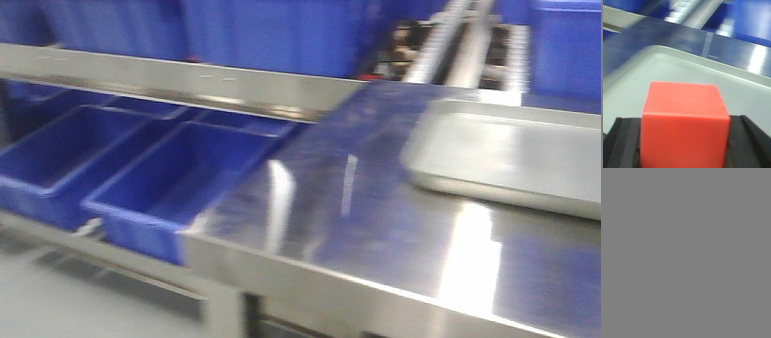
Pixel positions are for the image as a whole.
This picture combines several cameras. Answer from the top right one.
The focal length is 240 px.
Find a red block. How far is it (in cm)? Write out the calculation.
Location: (685, 131)
Endpoints: (640, 132), (727, 137)
Apparent size = √((727 - 640)² + (137 - 132)²) = 87 px
True size ≈ 3.4 cm
Depth = focal length · true size / apparent size = 240 · 3.4 / 87 = 9.4 cm
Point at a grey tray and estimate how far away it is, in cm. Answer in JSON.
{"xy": [767, 100], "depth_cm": 41.5}
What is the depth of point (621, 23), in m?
0.749
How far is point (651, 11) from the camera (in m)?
0.748
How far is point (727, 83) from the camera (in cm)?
45.3
